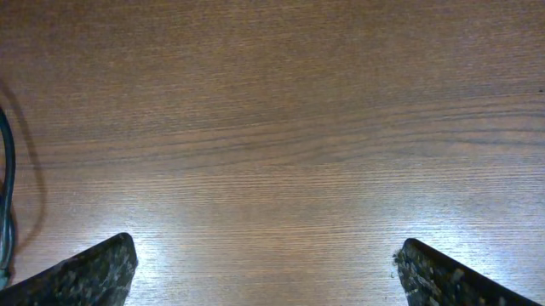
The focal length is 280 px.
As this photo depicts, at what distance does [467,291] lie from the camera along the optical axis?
0.216 feet

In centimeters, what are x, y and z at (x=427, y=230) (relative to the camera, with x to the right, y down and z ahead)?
(12.9, 6.5, 22.9)

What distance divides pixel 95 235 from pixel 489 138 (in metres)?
0.337

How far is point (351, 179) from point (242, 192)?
89 millimetres

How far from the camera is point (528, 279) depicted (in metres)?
0.234

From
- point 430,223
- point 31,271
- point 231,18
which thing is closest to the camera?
point 231,18

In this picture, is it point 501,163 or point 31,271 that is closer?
point 501,163

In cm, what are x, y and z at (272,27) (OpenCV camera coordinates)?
(0.0, -9.2, 20.0)

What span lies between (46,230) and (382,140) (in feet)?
0.990

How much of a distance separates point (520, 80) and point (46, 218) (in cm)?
40.0

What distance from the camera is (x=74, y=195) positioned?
23.7 centimetres

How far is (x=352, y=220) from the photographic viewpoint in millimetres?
230

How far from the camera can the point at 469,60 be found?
198mm

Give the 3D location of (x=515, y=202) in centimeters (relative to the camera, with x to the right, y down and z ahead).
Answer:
(19.5, 4.0, 22.0)

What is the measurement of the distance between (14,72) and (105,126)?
8.0 centimetres

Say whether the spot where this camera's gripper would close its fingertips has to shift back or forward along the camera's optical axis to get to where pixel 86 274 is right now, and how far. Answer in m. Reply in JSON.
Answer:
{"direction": "back", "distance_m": 0.027}

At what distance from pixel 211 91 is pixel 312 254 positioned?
16.0 centimetres

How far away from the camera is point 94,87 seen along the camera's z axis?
21.6 centimetres

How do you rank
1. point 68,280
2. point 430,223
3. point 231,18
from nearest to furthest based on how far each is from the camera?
point 68,280
point 231,18
point 430,223

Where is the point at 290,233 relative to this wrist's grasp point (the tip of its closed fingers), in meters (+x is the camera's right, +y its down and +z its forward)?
(0.016, 0.034, 0.140)

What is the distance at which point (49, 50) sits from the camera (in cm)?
21.2

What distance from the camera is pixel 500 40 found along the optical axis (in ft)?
0.637

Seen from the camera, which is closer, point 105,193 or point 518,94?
point 518,94

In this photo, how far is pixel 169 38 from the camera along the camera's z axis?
205 mm

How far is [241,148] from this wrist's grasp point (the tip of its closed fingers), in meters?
0.133

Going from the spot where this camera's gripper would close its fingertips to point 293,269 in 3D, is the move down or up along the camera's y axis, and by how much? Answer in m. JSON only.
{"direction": "down", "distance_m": 0.069}

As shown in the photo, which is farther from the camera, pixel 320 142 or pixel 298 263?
pixel 298 263
